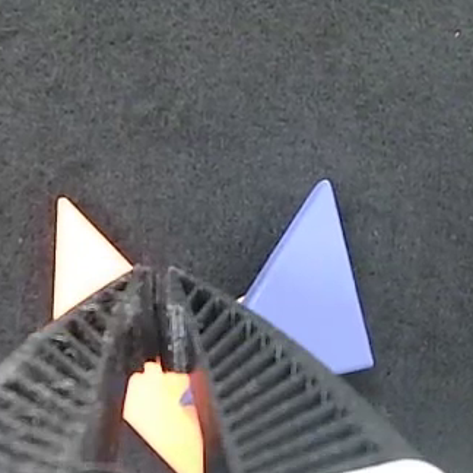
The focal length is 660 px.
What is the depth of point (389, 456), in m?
0.086
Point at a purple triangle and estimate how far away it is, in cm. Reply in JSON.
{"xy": [304, 289], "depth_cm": 16.0}
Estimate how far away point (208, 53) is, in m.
0.190
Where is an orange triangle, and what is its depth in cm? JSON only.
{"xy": [89, 262], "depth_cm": 16.3}
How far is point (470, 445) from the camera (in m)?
0.175
